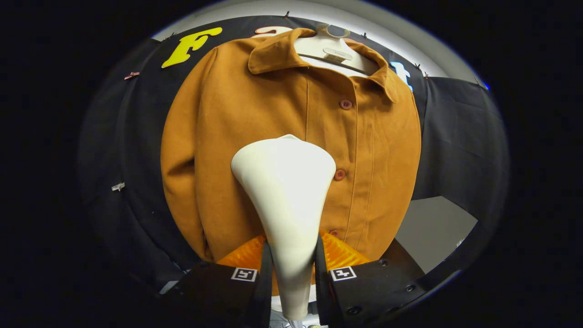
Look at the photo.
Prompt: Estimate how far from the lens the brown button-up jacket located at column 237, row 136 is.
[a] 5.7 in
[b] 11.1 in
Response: [a]

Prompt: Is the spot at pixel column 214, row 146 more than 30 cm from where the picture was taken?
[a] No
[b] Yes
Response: [a]

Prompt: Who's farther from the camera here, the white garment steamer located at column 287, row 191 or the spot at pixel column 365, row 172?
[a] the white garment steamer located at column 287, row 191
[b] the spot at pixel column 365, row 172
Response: [b]

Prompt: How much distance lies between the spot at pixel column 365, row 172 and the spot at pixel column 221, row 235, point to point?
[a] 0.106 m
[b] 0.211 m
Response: [b]

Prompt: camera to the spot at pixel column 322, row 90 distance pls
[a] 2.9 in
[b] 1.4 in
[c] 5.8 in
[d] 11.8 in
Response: [c]

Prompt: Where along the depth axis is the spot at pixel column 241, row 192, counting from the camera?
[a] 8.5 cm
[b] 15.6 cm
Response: [b]

